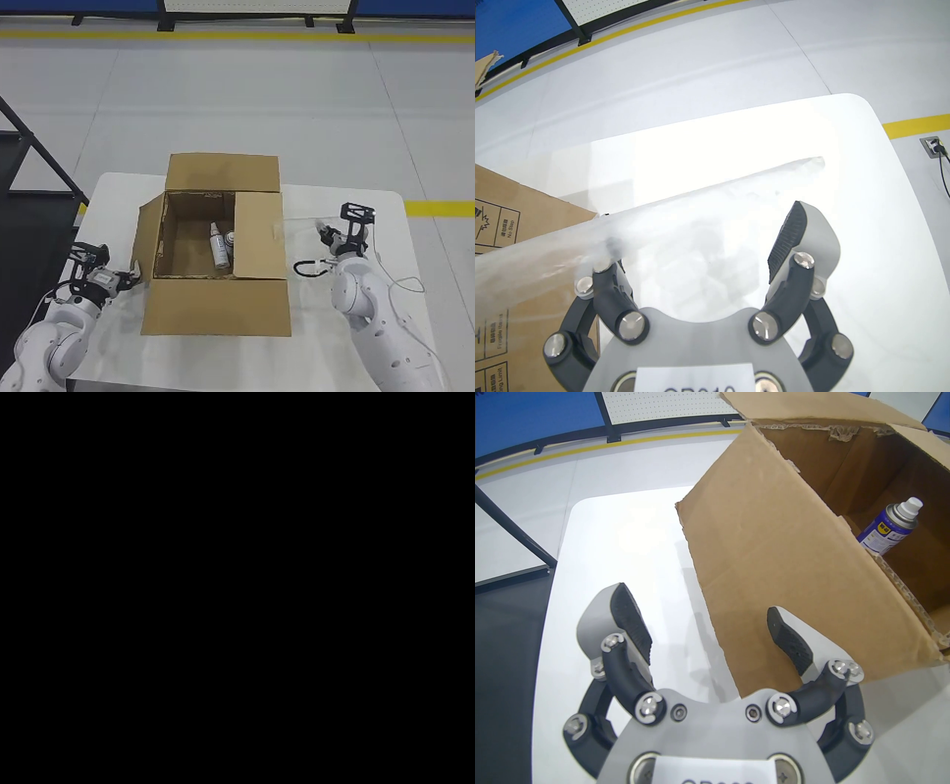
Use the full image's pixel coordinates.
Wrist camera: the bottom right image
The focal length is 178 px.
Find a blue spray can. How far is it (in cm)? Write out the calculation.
Position in the image: (891, 527)
Opposite edges: (880, 512), (905, 537)
Size in the image = sqrt((905 - 880)**2 + (537 - 512)**2) = 35 px
True size ~ 4.3 cm
Distance = focal length * true size / size in the image = 178 * 4.3 / 35 = 21.9 cm
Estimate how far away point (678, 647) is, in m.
0.221
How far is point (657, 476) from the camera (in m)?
1.369
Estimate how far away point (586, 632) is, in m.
0.082
